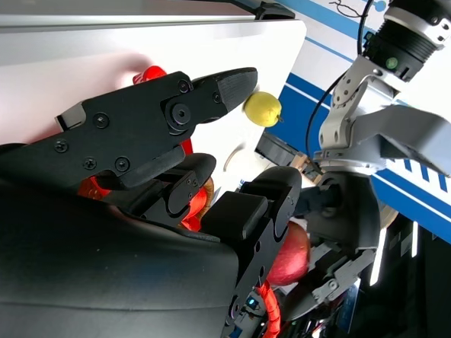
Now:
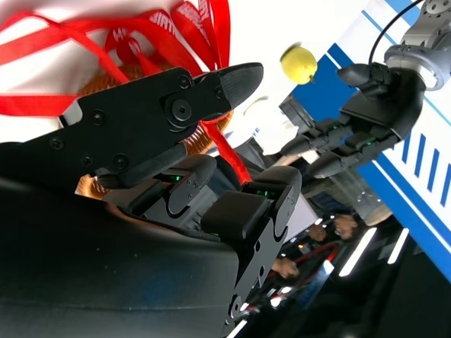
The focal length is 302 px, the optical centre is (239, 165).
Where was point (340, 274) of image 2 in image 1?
[370, 283]
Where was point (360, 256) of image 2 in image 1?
[382, 259]
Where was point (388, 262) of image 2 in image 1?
[412, 256]
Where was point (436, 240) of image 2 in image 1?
out of view
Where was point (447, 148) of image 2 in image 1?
hidden
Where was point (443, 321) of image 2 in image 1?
out of view
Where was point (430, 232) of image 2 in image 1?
[443, 220]
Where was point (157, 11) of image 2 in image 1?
hidden
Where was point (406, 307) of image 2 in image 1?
[447, 298]
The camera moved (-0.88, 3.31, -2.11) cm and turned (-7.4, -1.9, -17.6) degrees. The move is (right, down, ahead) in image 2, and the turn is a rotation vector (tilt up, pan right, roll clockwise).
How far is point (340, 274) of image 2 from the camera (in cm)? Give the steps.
In image 1: (370, 283)
Lens distortion: small
Corrected for the turn = (370, 283) rotated by (7.4, 1.9, 17.6) degrees = (340, 275)
Parallax in y = 275 − 274 = 1 px, too small to triangulate
Depth ≈ 449.0 cm
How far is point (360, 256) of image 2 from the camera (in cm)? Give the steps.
In image 1: (382, 259)
Lens distortion: small
Corrected for the turn = (382, 259) rotated by (7.4, 1.9, 17.6) degrees = (360, 258)
Parallax in y = 258 − 256 = 2 px, too small to triangulate
Depth ≈ 456.7 cm
